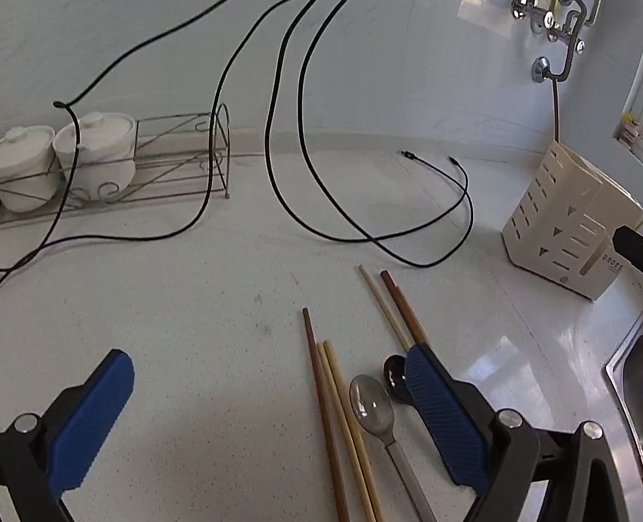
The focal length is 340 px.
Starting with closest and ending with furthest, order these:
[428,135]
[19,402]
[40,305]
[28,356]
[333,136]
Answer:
[19,402] → [28,356] → [40,305] → [333,136] → [428,135]

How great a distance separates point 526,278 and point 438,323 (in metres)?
0.196

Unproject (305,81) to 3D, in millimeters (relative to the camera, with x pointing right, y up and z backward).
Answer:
(-15, 245, -416)

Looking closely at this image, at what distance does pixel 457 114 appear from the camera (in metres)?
0.556

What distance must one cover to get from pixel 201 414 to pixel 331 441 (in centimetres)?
9.6

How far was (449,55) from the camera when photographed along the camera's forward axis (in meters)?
0.451

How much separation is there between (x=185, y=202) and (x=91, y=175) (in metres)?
0.116

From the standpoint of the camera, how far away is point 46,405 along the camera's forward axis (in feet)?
0.575

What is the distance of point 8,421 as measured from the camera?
151 millimetres

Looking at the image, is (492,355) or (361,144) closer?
(492,355)

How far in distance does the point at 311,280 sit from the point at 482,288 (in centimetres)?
21.0

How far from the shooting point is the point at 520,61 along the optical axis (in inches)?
19.63

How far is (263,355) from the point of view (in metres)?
0.260

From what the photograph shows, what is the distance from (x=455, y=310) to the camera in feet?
1.114

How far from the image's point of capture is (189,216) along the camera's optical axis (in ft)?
1.145

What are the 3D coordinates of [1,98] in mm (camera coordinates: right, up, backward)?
(-387, 209, -237)

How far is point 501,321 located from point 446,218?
17.2 cm

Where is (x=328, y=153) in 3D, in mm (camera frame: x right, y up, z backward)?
(14, 167, -507)

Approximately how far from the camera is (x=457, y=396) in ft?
0.271

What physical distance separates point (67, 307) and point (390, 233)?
35.9cm

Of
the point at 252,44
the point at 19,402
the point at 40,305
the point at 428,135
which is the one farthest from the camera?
the point at 428,135

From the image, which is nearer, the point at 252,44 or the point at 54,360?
the point at 54,360

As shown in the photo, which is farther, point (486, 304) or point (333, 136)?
point (333, 136)
